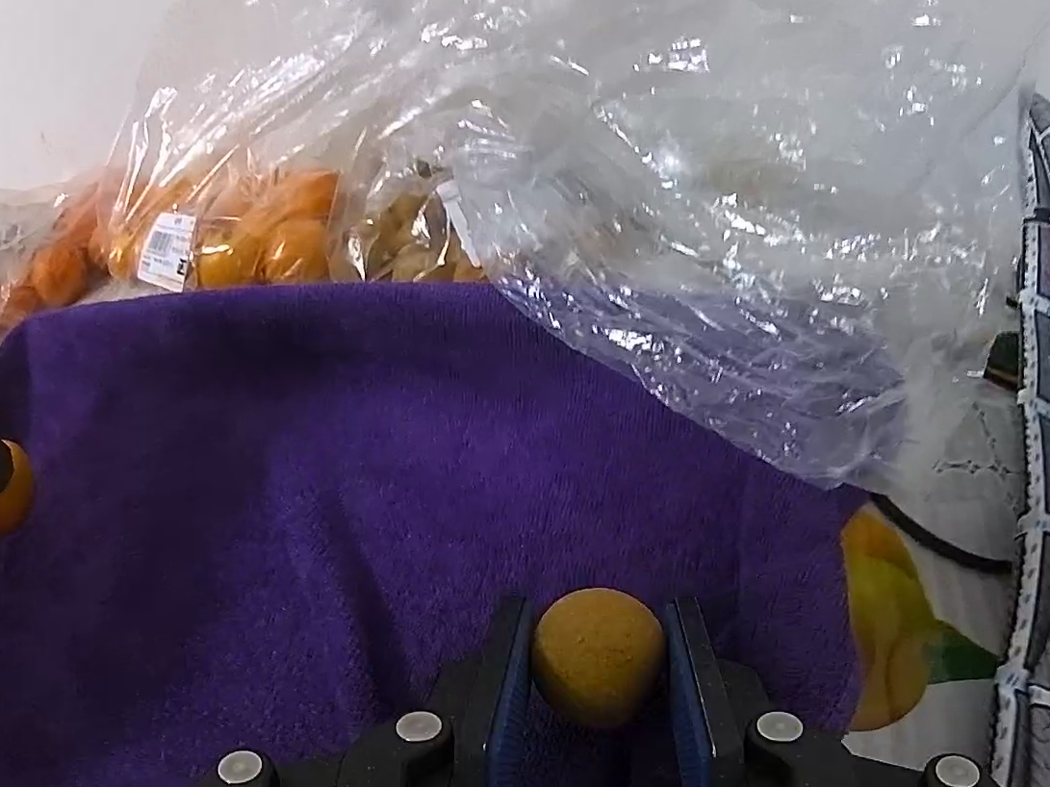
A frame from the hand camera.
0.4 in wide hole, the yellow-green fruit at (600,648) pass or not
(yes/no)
No.
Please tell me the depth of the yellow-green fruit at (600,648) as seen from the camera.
Approximately 10.5 cm.
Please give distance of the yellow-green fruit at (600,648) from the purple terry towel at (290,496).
Approximately 10.8 cm.
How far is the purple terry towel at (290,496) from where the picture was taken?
Approximately 15.7 cm.
